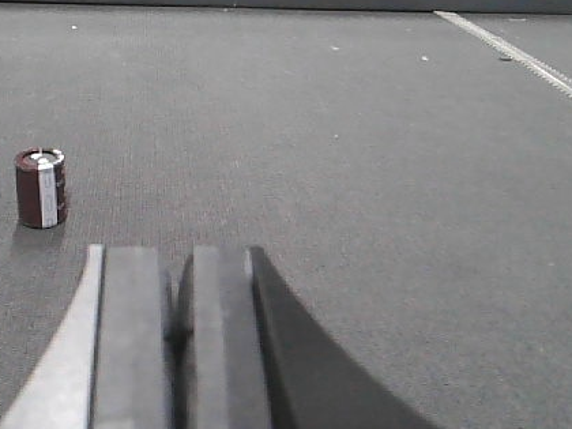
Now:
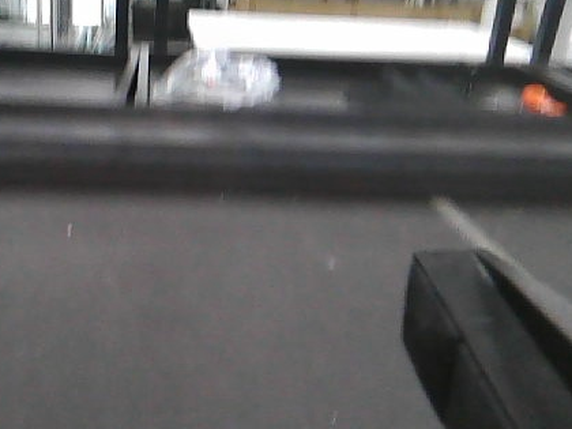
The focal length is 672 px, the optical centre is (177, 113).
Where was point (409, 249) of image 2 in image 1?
[412, 40]
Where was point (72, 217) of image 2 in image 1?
[77, 20]
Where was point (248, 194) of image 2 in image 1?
[252, 6]
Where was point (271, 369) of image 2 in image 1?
[275, 109]
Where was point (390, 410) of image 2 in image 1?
[390, 132]
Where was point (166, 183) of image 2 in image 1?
out of view
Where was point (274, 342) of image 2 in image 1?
[277, 93]
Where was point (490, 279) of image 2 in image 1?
on the gripper
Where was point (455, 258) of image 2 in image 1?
on the gripper
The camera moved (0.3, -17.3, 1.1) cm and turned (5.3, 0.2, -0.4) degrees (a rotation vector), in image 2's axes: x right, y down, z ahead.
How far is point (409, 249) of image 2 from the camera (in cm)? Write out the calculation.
Match in image 1: (412, 40)
Lens distortion: small
Without the rotation = (412, 40) rotated by (-5.3, -0.2, 0.4) degrees = (408, 104)
Disparity in y = 104 - 249 = -145 px
Pixels from centre = 104 - 113 = -9 px
Depth = (focal length * move down - pixels from centre * move ahead) / disparity = (672 * (-17.3) - (-9) * 1.1) / (-145) = (-11625.6 - (-9.9)) / (-145) = -11615.7 / (-145) = 80.1 cm
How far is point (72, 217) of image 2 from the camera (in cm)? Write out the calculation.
Match in image 1: (77, 20)
Lens distortion: small
Without the rotation = (77, 20) rotated by (-5.3, -0.2, 0.4) degrees = (76, 82)
Disparity in y = 82 - 217 = -135 px
Pixels from centre = 82 - 113 = -31 px
Depth = (focal length * move down - pixels from centre * move ahead) / disparity = (672 * (-17.3) - (-31) * 1.1) / (-135) = (-11625.6 - (-34.1)) / (-135) = -11591.5 / (-135) = 85.9 cm
